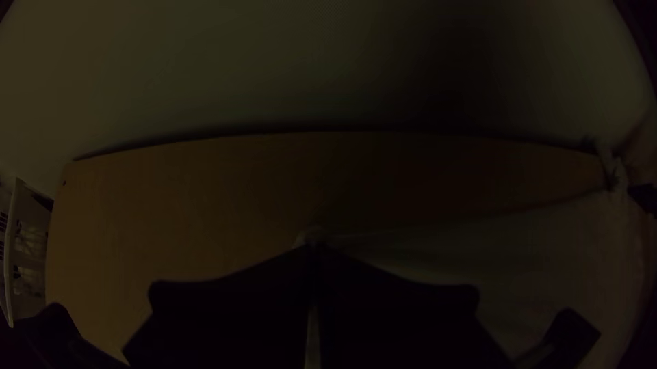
Of the two, the spot at (291, 138) and the spot at (367, 13), the farther is the spot at (291, 138).
Of the two, the spot at (308, 43) and the spot at (178, 111), the farther is the spot at (178, 111).
The distance between the camera and the spot at (272, 193) comes out to 14.2 cm.
Judging by eye, the spot at (206, 223) is 13.7 cm from the camera.
Looking through the camera, the spot at (318, 132) is about 15.7 cm away.
